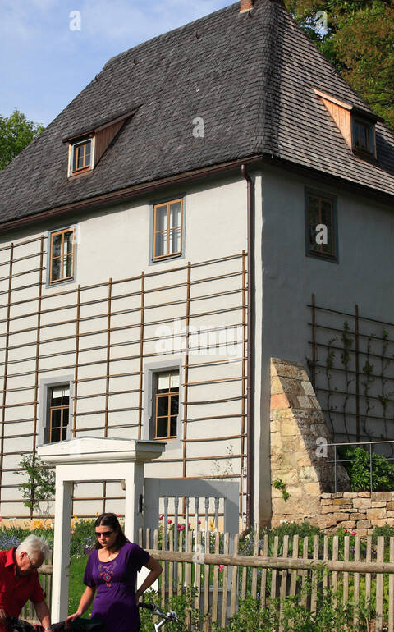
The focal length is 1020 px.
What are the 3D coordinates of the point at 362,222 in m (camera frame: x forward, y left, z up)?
(21.96, -3.52, 1.99)

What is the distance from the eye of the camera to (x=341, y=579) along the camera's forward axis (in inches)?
322

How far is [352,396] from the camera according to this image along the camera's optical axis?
67.2 ft

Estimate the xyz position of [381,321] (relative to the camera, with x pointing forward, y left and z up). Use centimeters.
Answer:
(2174, -391, -12)

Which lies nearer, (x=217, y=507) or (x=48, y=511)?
(x=217, y=507)

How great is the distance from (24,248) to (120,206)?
3643mm

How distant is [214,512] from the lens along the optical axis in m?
11.1

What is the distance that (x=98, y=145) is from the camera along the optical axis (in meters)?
24.4

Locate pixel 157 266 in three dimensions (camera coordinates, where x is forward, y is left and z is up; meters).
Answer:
(21.17, 0.82, 1.02)

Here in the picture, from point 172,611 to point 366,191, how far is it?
15.0m

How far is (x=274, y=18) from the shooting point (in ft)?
78.1

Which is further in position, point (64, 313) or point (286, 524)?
point (64, 313)

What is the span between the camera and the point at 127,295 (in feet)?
71.1

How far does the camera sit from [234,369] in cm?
1894

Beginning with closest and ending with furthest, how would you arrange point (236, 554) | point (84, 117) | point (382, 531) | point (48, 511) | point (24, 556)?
1. point (24, 556)
2. point (236, 554)
3. point (382, 531)
4. point (48, 511)
5. point (84, 117)

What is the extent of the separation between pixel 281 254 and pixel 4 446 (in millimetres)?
8586

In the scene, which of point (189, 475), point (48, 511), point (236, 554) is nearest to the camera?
point (236, 554)

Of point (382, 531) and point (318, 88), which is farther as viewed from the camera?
point (318, 88)

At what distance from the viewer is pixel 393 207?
22746 mm

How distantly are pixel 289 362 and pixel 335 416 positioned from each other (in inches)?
66.5

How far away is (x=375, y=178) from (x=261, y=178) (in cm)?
392

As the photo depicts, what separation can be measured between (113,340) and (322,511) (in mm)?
6426

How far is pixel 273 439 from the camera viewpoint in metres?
18.4
